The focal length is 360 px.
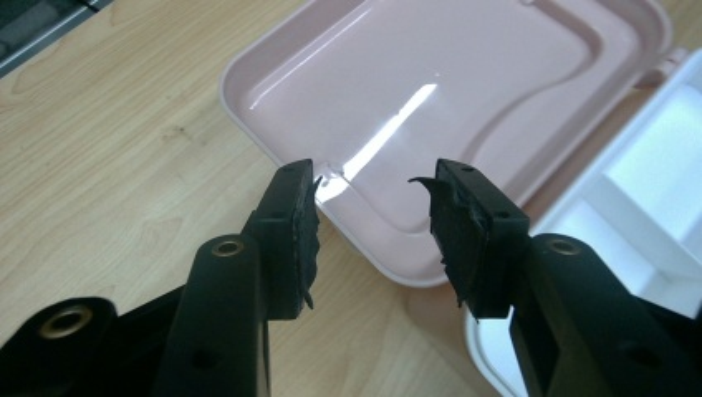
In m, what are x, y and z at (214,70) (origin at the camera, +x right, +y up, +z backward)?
(-0.116, 0.110, -0.305)

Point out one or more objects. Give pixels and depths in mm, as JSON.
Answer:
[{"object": "lid", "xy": [429, 75], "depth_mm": 219}]

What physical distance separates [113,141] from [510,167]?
292 millimetres

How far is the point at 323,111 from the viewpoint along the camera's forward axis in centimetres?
21.2

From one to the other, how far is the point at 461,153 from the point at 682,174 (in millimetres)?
125

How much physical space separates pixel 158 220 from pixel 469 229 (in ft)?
0.844

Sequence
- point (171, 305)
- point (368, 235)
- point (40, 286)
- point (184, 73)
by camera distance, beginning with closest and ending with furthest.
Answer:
point (171, 305), point (368, 235), point (40, 286), point (184, 73)

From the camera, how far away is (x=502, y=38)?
22.3 cm

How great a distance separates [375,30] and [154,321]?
212 millimetres

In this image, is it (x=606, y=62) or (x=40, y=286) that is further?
(x=40, y=286)

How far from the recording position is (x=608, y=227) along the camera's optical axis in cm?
19.0

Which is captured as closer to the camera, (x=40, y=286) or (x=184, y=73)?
(x=40, y=286)

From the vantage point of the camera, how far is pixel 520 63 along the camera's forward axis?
0.217m

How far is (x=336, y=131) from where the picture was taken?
0.684 feet

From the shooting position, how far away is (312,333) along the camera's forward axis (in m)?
0.266

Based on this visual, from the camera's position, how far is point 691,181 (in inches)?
7.92

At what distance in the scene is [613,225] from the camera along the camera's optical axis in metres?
0.190

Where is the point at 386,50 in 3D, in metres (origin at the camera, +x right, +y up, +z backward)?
(0.022, 0.093, -0.223)
